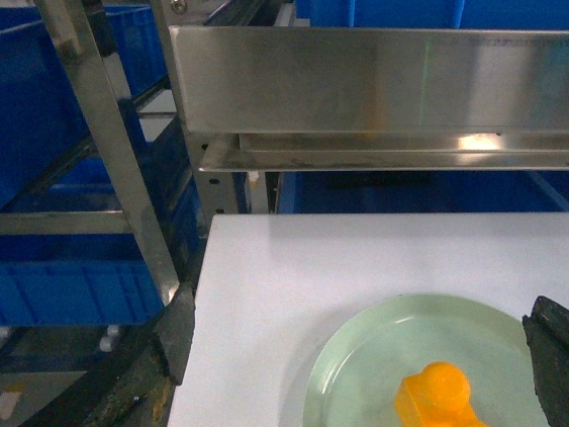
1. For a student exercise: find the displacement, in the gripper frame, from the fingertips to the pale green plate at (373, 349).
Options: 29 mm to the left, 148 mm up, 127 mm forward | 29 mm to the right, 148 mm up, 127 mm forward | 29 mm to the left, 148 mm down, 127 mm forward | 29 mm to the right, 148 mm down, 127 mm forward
29 mm to the right, 148 mm down, 127 mm forward
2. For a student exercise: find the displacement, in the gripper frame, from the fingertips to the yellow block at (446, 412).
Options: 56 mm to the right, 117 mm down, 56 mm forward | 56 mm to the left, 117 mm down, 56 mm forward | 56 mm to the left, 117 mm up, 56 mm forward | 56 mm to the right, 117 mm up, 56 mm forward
56 mm to the right, 117 mm down, 56 mm forward
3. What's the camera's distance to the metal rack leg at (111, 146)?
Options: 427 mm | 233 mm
427 mm
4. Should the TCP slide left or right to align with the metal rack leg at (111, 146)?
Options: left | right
left
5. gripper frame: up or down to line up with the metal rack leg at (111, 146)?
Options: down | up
down
